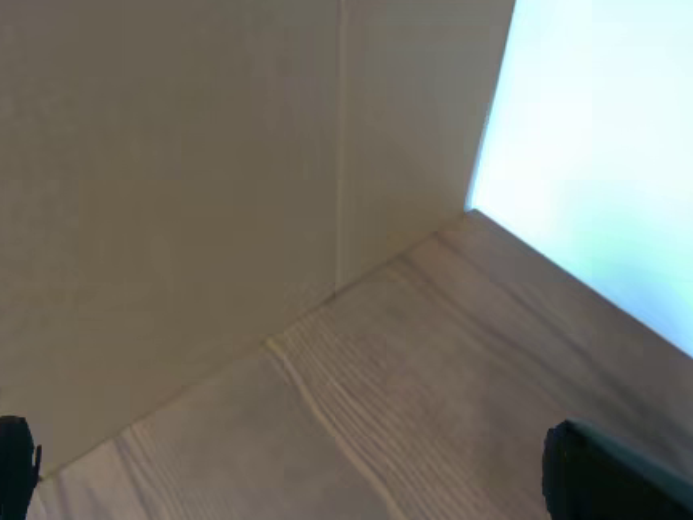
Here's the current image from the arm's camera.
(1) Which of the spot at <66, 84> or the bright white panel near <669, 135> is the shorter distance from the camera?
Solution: spot at <66, 84>
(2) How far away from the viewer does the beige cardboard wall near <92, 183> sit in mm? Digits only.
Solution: 347
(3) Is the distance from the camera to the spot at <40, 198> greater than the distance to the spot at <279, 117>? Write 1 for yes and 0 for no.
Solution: 0
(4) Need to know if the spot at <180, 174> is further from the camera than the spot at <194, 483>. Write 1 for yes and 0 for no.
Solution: 0
